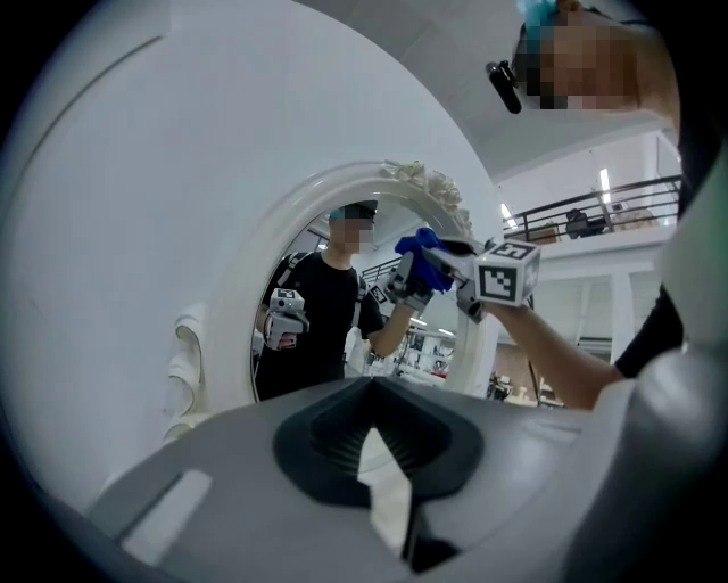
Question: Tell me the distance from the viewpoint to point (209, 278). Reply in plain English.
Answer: From where the picture was taken, point (209, 278) is about 6 inches away.

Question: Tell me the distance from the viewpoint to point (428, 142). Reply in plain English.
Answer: From where the picture was taken, point (428, 142) is about 15 inches away.

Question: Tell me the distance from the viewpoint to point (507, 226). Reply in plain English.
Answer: From where the picture was taken, point (507, 226) is about 103 inches away.

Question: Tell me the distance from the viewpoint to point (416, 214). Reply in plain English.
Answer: From where the picture was taken, point (416, 214) is about 15 inches away.

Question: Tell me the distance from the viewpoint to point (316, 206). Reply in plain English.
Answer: From where the picture was taken, point (316, 206) is about 8 inches away.

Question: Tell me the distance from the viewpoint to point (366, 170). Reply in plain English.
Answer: From where the picture was taken, point (366, 170) is about 10 inches away.

